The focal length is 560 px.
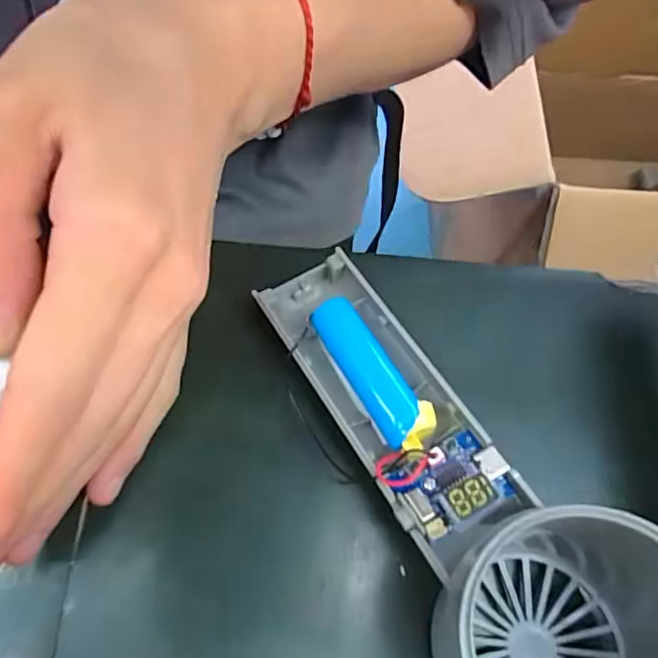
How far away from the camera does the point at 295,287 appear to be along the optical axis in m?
0.193

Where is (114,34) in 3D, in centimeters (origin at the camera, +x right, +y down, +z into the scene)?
(-5.5, -7.4, 14.4)

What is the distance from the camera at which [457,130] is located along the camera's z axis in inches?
25.68

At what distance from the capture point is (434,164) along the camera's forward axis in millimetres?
654

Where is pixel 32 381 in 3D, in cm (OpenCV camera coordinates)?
(-6.6, 1.2, 11.8)

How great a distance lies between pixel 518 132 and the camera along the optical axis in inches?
25.34

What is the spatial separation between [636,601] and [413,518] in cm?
7.1

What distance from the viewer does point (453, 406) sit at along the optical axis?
0.163 metres

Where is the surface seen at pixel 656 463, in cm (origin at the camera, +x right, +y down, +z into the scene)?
(12.1, 5.1, 21.0)

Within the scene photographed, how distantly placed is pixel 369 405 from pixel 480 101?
0.578 meters

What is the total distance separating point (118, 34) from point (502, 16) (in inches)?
8.11

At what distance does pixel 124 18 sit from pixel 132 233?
64 mm

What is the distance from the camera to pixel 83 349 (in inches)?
4.78

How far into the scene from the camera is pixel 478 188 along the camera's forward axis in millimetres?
643

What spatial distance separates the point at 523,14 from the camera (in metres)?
0.282

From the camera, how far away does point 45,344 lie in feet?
0.392
